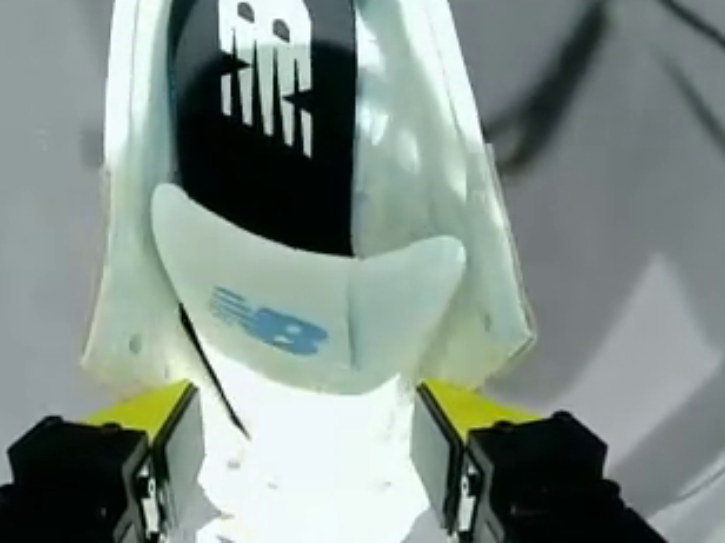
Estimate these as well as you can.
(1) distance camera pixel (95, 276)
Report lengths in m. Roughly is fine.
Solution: Looks like 0.20 m.
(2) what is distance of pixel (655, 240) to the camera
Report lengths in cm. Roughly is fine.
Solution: It's about 23 cm away.
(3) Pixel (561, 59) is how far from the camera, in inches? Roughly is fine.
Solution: The camera is 8 in from pixel (561, 59).
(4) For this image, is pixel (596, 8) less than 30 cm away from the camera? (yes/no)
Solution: Yes.
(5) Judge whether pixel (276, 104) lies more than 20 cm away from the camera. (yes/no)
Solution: No.
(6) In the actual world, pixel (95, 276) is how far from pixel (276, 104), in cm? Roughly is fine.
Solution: Around 12 cm.
